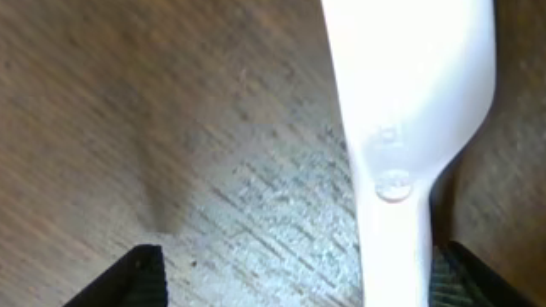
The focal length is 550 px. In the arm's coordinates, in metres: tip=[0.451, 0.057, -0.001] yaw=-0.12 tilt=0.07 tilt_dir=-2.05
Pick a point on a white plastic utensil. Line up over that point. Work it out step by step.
White plastic utensil: pixel (394, 26)
Going straight down, the gripper lands at: (299, 243)
Gap right in the image ~ 0.013 m
Gap up in the image ~ 0.045 m
Image right, in the arm's axes = (cos(yaw), sin(yaw)) = (cos(-0.12), sin(-0.12)) = (0.993, -0.120)
Image up, in the arm's axes = (-sin(yaw), cos(yaw)) = (0.120, 0.993)
Move = gap right * image right + gap up * image up = 0.013 * (0.993, -0.120) + 0.045 * (0.120, 0.993) = (0.018, 0.043) m
Target = tip + move = (0.451, 0.057) + (0.018, 0.043) = (0.469, 0.100) m
Distance to move = sqrt(0.018**2 + 0.043**2) = 0.047 m
Lined up before the move (within 0.02 m)? 0.047 >= 0.02, so no
